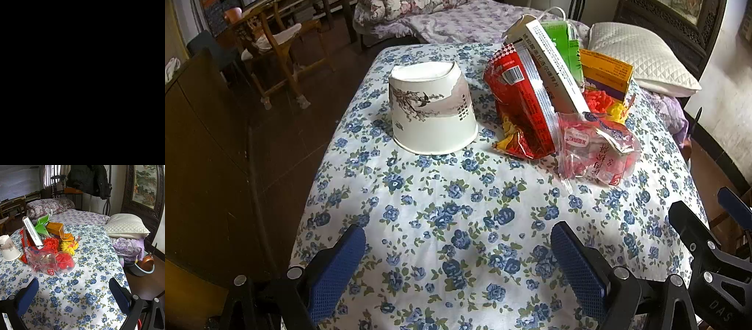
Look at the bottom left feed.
Between the surface at <67, 320> and the white pillow seen at <126, 226>, the more distant from the lens is the white pillow seen at <126, 226>.
As far as I can tell, the surface at <66, 206> is 140 cm from the camera.
The surface at <42, 263> and the white pillow seen at <126, 226> are 55 cm apart.
The range from the camera to the surface at <44, 281> is 17 cm.
The estimated distance from the surface at <66, 206> to the surface at <142, 247> is 136 cm.
The camera sees the surface at <142, 247> at a depth of 44 cm.
